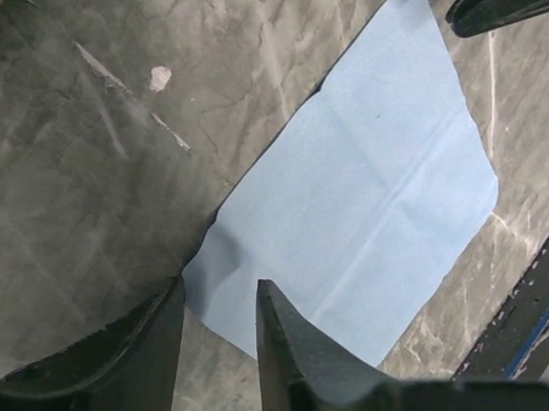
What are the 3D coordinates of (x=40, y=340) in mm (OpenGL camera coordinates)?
(-66, -38, -127)

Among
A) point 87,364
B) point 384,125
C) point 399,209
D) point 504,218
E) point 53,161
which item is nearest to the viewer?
point 87,364

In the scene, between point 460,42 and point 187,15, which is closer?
point 187,15

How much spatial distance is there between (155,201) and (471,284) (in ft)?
0.653

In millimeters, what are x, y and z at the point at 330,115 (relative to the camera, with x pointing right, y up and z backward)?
(19, 31, -168)

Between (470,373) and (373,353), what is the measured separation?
11.0cm

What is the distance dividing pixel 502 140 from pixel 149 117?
181 millimetres

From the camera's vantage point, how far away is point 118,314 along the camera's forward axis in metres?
0.140

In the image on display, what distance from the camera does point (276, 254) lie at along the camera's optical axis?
17.2 centimetres

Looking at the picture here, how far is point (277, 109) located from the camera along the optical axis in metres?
0.153

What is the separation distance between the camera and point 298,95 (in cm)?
15.7

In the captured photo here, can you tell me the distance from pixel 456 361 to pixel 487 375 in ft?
0.155

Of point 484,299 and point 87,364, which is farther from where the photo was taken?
point 484,299

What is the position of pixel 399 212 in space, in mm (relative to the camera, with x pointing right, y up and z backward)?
(53, -3, -208)

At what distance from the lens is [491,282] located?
28.1 cm

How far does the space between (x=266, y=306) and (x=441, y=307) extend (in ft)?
0.553

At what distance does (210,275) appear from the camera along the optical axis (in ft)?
0.514

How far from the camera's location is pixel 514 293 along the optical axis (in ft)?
0.997

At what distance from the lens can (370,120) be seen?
180mm

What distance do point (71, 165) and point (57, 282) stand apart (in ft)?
0.108

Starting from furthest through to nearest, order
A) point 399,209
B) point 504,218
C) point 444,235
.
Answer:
point 504,218
point 444,235
point 399,209

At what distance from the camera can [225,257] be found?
0.158m

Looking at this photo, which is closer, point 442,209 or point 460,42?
point 460,42
